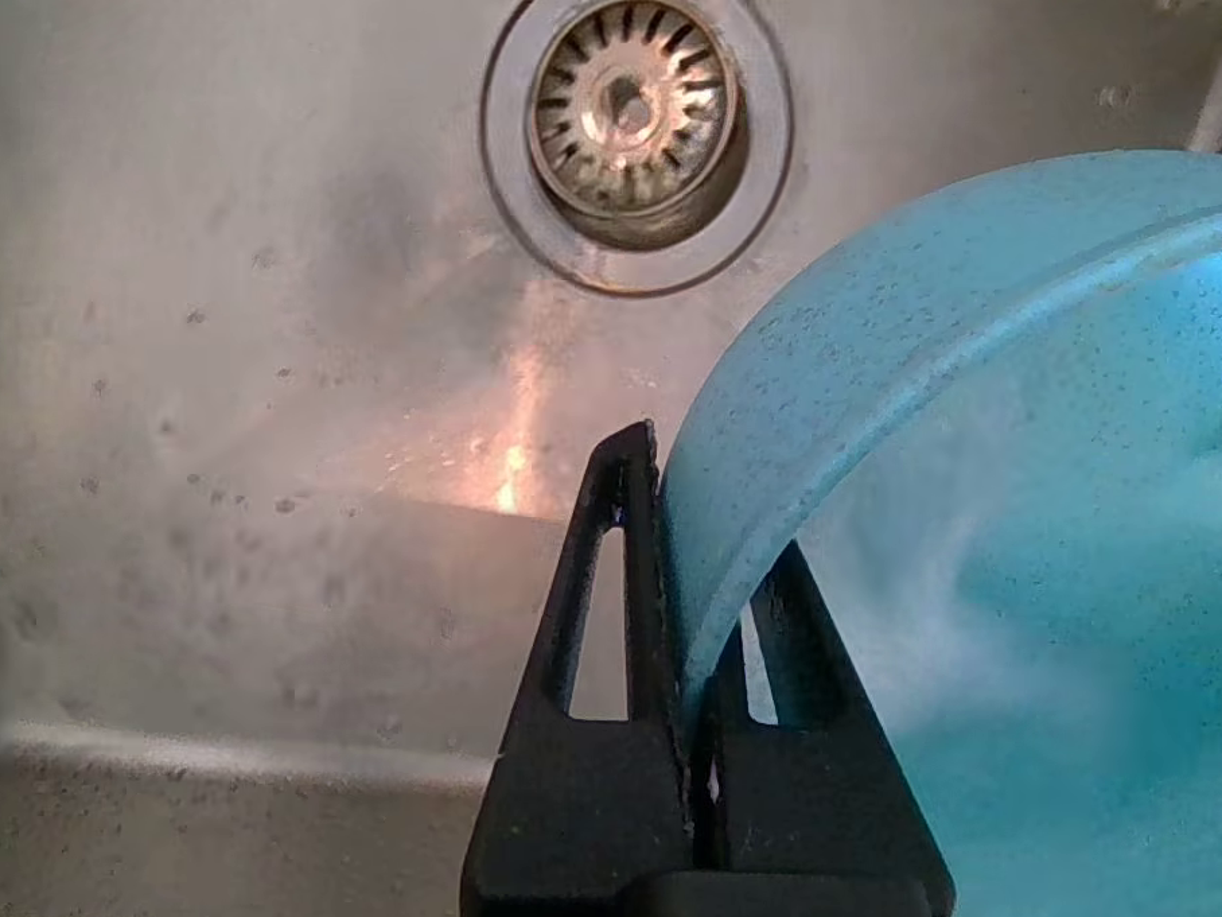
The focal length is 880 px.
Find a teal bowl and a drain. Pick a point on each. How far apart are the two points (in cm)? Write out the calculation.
Teal bowl: at (1121, 594), depth: about 18.0 cm
Drain: at (637, 159), depth: about 31.9 cm
Gap in the image plane: about 16.9 cm
Depth gap = 31.9 - 18.0 = 13.9 cm
Straight-line distance = sqrt(gap in the image plane^2 + depth gap^2) = sqrt(16.9^2 + 13.9^2) = 21.9 cm
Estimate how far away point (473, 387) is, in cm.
33.0
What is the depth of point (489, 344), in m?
0.326
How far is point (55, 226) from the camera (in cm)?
28.3
